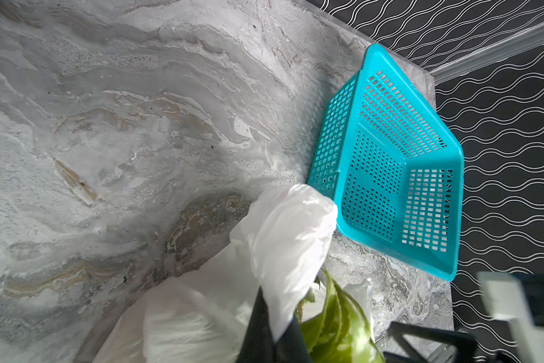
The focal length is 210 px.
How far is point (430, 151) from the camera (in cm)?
47.9
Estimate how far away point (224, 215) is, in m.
0.277
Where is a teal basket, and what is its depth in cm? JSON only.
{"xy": [398, 155], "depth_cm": 50.6}
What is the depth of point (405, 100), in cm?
36.9
